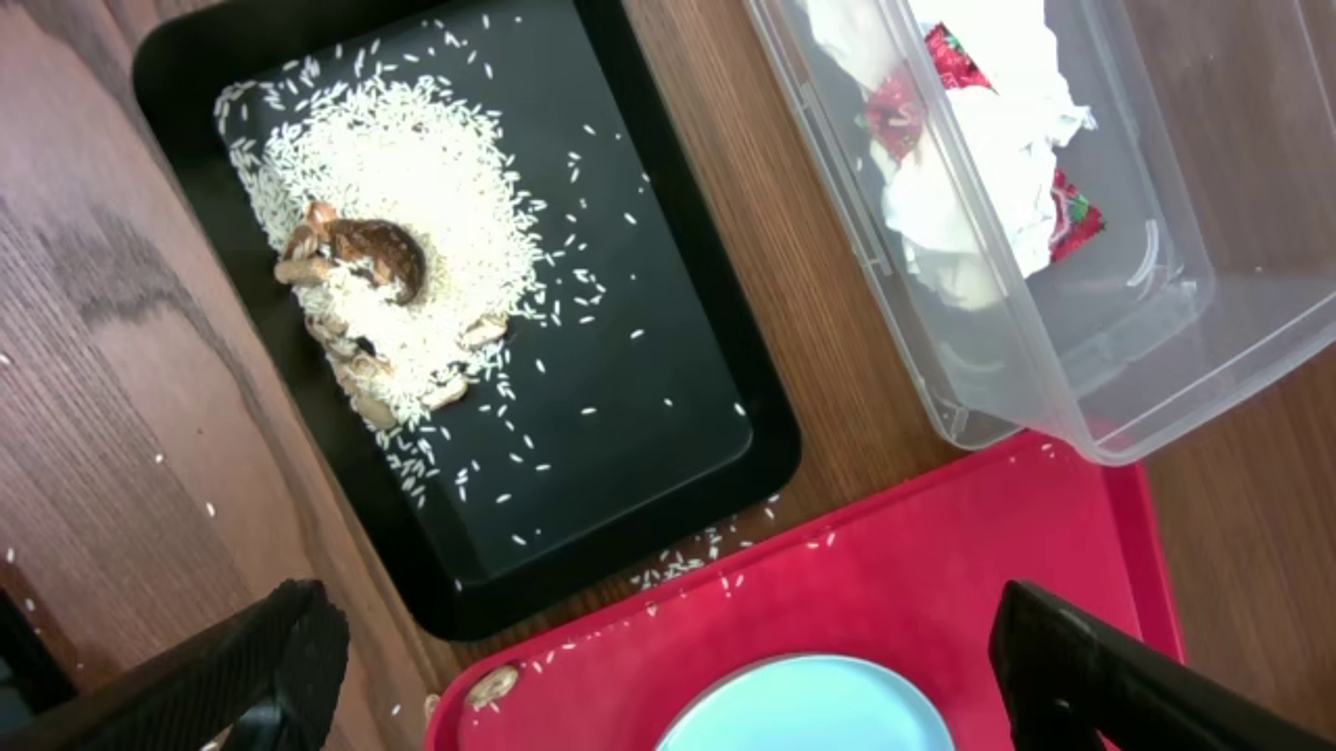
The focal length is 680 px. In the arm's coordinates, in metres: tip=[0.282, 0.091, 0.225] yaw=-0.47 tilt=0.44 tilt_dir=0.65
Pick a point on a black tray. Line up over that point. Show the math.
Black tray: at (660, 468)
Spot straight below the gripper: (567, 413)
Gap right in the image ≈ 0.047 m
Gap up in the image ≈ -0.028 m
Image right, in the arm's axes = (cos(yaw), sin(yaw)) = (cos(-0.47), sin(-0.47)) = (0.892, -0.453)
Image up, in the arm's axes = (-sin(yaw), cos(yaw)) = (0.453, 0.892)
Move = gap right * image right + gap up * image up = 0.047 * (0.892, -0.453) + (-0.028) * (0.453, 0.892) = (0.029, -0.046) m
Target = tip + move = (0.282, 0.091) + (0.029, -0.046) = (0.311, 0.045) m
Distance to move = sqrt(0.029^2 + (-0.046)^2) = 0.054 m
Lined up before moving (within 0.02 m)? 0.054 >= 0.02, so no
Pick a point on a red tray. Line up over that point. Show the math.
Red tray: at (869, 585)
Spot straight below the gripper: (567, 413)
Gap right in the image ≈ 0.162 m
Gap up in the image ≈ -0.096 m
Image right, in the arm's axes = (cos(yaw), sin(yaw)) = (cos(-0.47), sin(-0.47)) = (0.892, -0.453)
Image up, in the arm's axes = (-sin(yaw), cos(yaw)) = (0.453, 0.892)
Move = gap right * image right + gap up * image up = 0.162 * (0.892, -0.453) + (-0.096) * (0.453, 0.892) = (0.101, -0.159) m
Target = tip + move = (0.282, 0.091) + (0.101, -0.159) = (0.383, -0.068) m
Distance to move = sqrt(0.101^2 + (-0.159)^2) = 0.188 m
Lined up before moving (within 0.02 m)? 0.188 >= 0.02, so no
